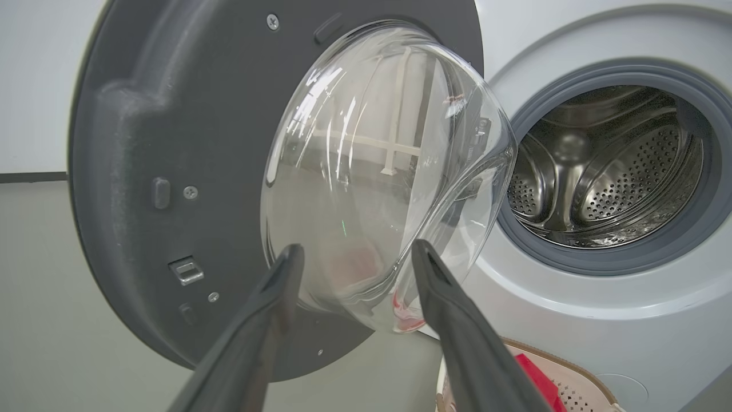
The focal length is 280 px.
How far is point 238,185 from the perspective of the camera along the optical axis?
5.28 inches

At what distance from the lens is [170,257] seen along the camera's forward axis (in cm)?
11.4

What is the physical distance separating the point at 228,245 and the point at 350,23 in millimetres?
141

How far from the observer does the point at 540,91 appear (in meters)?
0.376

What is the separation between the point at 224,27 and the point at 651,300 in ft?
2.039

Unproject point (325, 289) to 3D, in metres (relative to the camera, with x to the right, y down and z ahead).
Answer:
(-0.026, 0.056, 0.176)

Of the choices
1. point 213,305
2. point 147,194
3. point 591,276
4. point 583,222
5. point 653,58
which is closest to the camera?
point 147,194

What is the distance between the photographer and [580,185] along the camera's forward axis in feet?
2.036

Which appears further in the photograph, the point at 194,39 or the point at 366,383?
the point at 366,383

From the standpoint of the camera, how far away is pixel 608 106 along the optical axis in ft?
1.757

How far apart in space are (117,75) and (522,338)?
0.647 metres

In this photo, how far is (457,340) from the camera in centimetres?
6.6

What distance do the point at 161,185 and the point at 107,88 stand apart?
39 millimetres

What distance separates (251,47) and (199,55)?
0.023 m

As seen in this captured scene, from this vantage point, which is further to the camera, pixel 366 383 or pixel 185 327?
pixel 366 383

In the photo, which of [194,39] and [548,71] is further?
[548,71]

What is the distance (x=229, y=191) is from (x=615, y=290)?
22.48 inches

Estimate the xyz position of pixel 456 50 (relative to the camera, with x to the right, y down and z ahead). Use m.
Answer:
(0.086, -0.145, 0.262)

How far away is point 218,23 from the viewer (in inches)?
4.26

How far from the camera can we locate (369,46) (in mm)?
168

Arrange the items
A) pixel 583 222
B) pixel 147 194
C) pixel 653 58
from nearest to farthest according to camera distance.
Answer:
pixel 147 194 → pixel 653 58 → pixel 583 222

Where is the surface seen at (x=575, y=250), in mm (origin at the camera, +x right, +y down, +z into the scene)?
(347, 83, 452)

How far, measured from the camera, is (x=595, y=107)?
21.47 inches
